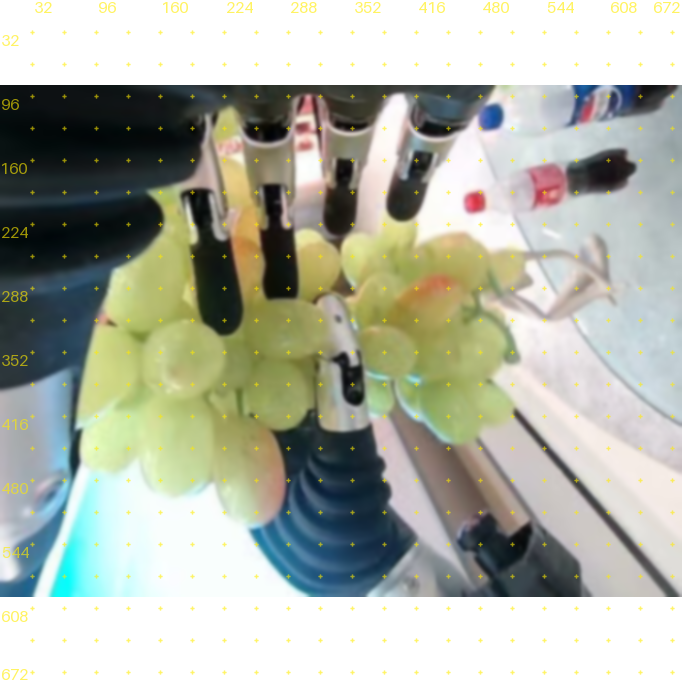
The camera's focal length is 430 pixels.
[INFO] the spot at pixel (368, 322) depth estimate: 177 mm
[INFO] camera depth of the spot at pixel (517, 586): 153 mm
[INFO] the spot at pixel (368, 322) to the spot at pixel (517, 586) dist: 106 mm
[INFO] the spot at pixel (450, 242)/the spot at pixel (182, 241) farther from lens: the spot at pixel (450, 242)
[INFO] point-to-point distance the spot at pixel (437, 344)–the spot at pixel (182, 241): 105 mm
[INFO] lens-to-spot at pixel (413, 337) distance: 174 mm
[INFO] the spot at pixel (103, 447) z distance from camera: 131 mm
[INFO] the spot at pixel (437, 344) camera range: 177 mm
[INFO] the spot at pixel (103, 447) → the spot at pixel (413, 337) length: 117 mm
